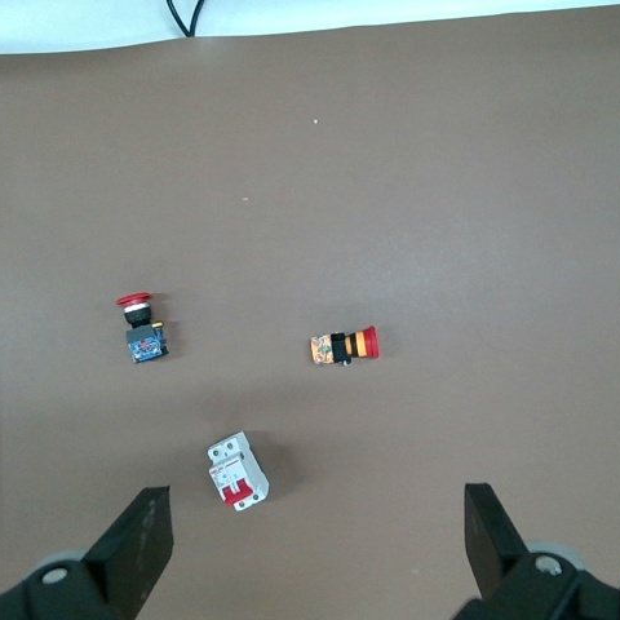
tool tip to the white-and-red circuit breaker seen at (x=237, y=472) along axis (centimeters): 36
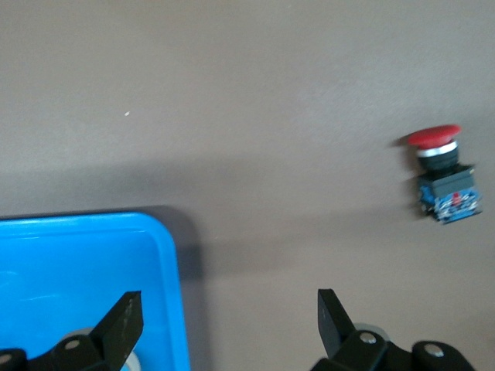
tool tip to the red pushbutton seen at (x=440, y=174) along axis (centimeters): 9
